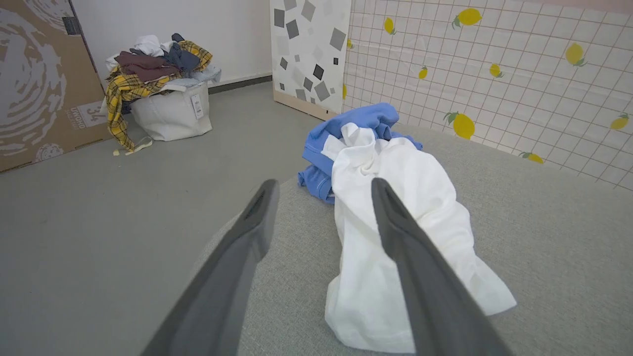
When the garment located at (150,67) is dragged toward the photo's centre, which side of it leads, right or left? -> Right
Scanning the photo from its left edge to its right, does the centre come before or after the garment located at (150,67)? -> After
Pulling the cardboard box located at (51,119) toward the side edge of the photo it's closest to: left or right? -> Left
